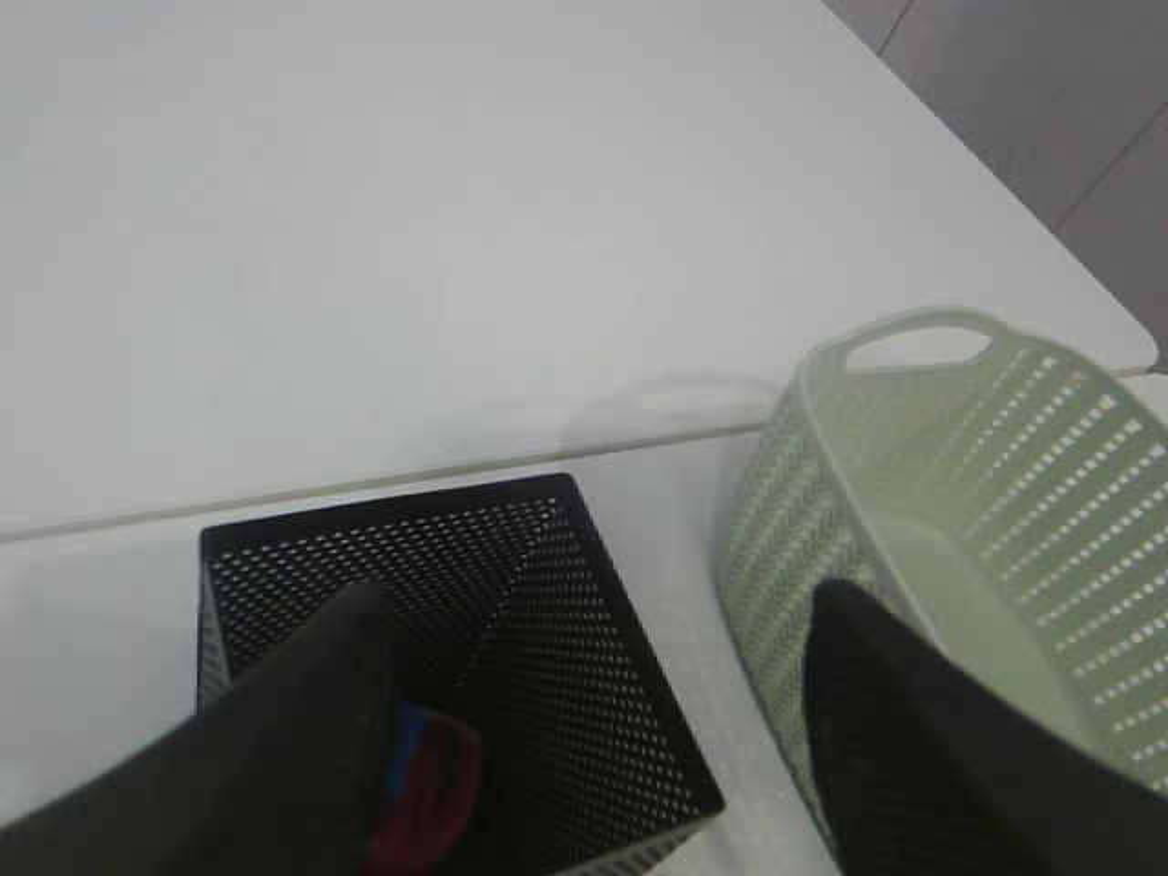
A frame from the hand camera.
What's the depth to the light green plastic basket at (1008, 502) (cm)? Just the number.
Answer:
35.1
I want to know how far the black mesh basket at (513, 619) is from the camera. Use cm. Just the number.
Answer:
21.5
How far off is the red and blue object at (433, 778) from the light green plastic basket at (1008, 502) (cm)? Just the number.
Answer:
24.6
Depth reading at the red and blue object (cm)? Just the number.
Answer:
22.2
